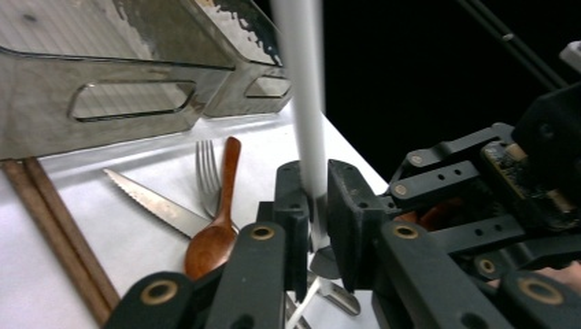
1. Of the spot at pixel (270, 69) and the spot at pixel (563, 82), which one is farther from the camera?
the spot at pixel (563, 82)
2. I need the actual distance from the spot at pixel (170, 155) to the spot at pixel (436, 173), not the on-screen one.
about 19.5 cm
3. How distant is the spot at pixel (413, 178) from the spot at pixel (47, 132)?
about 19.4 cm
4. What is the depth value of the spot at pixel (436, 173)?
about 14.6 cm
5. Distance of the spot at pixel (515, 36) from camera < 50 cm? Yes or no?
no
